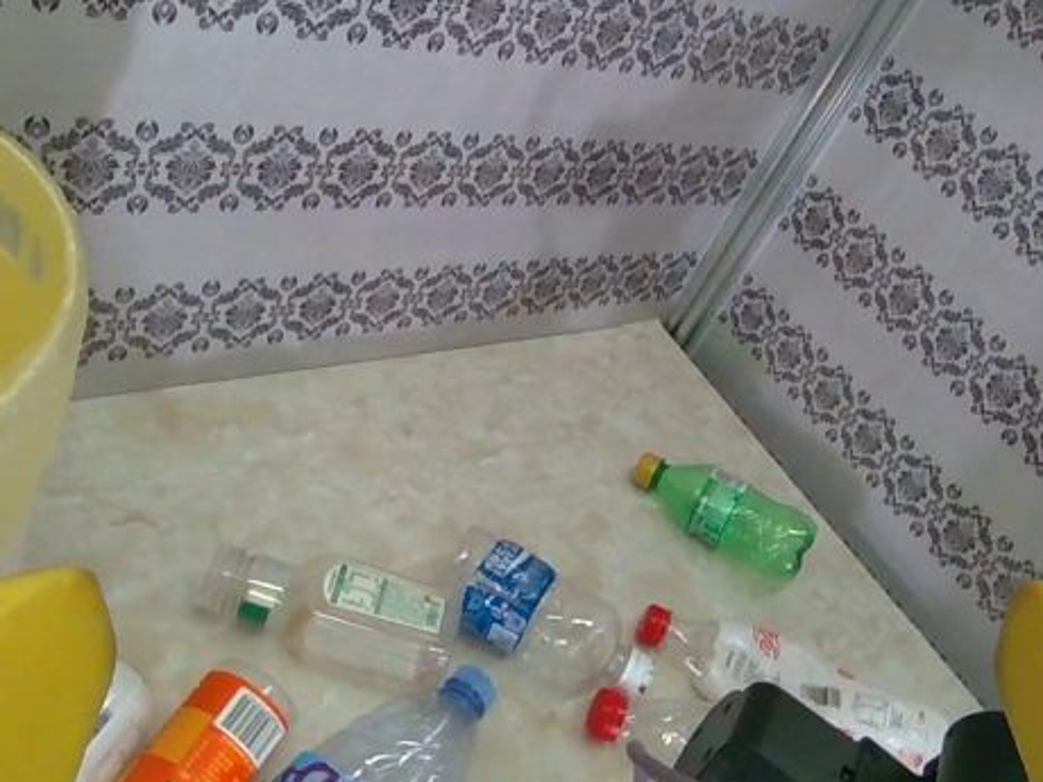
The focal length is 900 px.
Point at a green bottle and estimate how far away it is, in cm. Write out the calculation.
Location: (726, 513)
Edges: (636, 467), (803, 553)
Size in the image = √((803 − 636)² + (553 − 467)²) = 188 px
Real size ≈ 15.8 cm
Distance = focal length × real size ÷ size in the image = 900 × 15.8 ÷ 188 = 75.6 cm
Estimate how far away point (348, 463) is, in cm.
70.4
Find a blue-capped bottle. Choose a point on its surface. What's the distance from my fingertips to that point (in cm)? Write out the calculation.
Where the fingertips would meet: at (554, 620), depth ≈ 9.4 cm
Blue-capped bottle: at (524, 610), depth ≈ 59.4 cm
Forward = object depth − fingertip depth = 59.4 − 9.4 = 50.0 cm
Right of the fingertips ≈ -1.6 cm
Down from the fingertips ≈ 17.6 cm
Straight-line distance = √(forward² + right² + down²) = √(50.0² + (-1.6)² + 17.6²) = 53.0 cm
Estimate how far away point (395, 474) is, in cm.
71.2
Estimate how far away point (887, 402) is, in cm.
85.8
